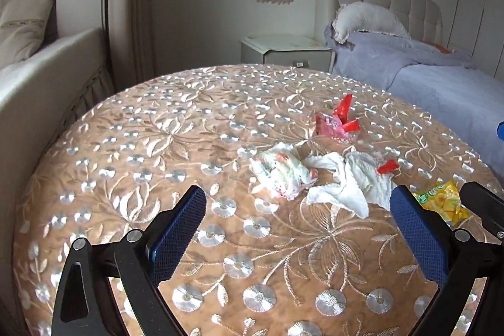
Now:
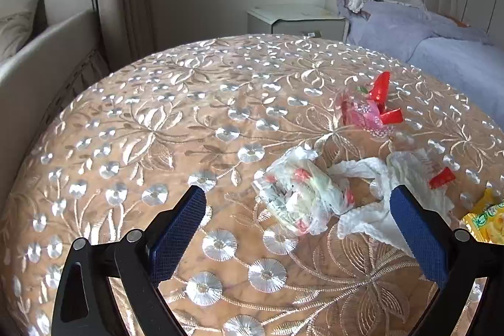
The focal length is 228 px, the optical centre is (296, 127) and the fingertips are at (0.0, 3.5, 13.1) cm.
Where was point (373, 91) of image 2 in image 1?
[338, 108]
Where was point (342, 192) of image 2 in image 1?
[308, 169]
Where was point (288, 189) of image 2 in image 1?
[272, 166]
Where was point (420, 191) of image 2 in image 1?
[369, 176]
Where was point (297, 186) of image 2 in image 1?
[278, 163]
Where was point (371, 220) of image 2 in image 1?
[331, 193]
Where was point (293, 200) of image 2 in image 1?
[275, 172]
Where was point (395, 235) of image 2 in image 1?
[350, 204]
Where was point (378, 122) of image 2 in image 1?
[344, 133]
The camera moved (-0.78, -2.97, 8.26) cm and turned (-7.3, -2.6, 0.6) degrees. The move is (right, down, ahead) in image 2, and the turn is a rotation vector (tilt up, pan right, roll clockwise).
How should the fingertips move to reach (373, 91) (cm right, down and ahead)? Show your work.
In image 1: (338, 108)
Lens distortion: too large to triangulate
Estimated depth ≈ 22.9 cm
Right of the camera ≈ 8.2 cm
Down from the camera ≈ -3.8 cm
From the fingertips = (right, down, depth) - fingertips = (8.2, -3.8, 22.9) - (0.0, 3.5, 13.1) = (8.2, -7.3, 9.8) cm
If I closed now, would that point be between the fingertips? no
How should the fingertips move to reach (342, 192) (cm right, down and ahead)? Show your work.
In image 1: (308, 169)
Lens distortion: small
Without the rotation = (308, 169) rotated by (7.3, 2.6, -0.6) degrees = (318, 139)
Shift in y = 139 - 192 = -53 px
Pixels from centre = 139 - 127 = 12 px
Depth = (focal length * move down - pixels from centre * move ahead) / shift = (228 * (-2.97) - 12 * 8.26) / (-53) = (-677.16 - 99.12) / (-53) = -776.28 / (-53) = 14.6 cm
Right of the camera ≈ 3.1 cm
Down from the camera ≈ 4.4 cm
From the fingertips = (right, down, depth) - fingertips = (3.1, 4.4, 14.6) - (0.0, 3.5, 13.1) = (3.1, 0.9, 1.5) cm
If I closed now, would that point be between the fingertips? maybe
